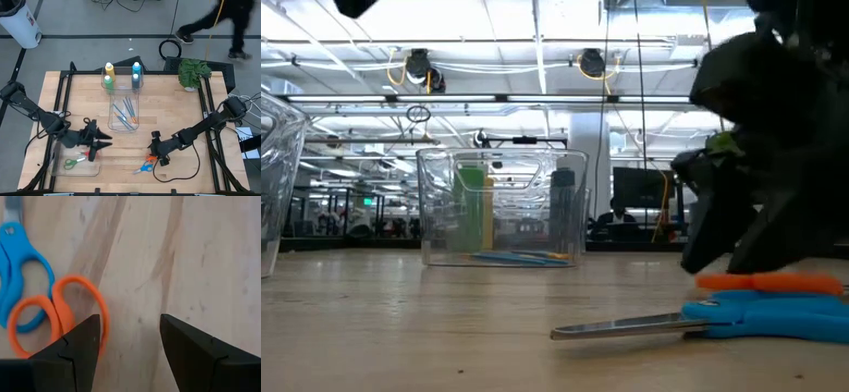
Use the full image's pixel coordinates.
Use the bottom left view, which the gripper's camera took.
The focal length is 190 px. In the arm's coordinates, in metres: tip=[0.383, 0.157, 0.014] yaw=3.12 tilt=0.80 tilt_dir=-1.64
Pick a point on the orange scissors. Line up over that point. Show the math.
Orange scissors: pixel (61, 308)
Where the gripper would land: (127, 324)
Offset right in the image ≈ -0.039 m
Offset up in the image ≈ 0.007 m
Image right, in the arm's axes = (cos(yaw), sin(yaw)) = (cos(3.12), sin(3.12)) = (-1.000, 0.022)
Image up, in the arm's axes = (-sin(yaw), cos(yaw)) = (-0.022, -1.000)
Move = offset right × image right + offset up × image up = -0.039 × (-1.000, 0.022) + 0.007 × (-0.022, -1.000) = (0.039, -0.008) m
New position = tip + move = (0.383, 0.157) + (0.039, -0.008) = (0.422, 0.149) m
Distance to move = √(0.039² + (-0.008)²) = 0.040 m
Lined up before moving (within 0.02 m)? 0.040 ≥ 0.02, so no
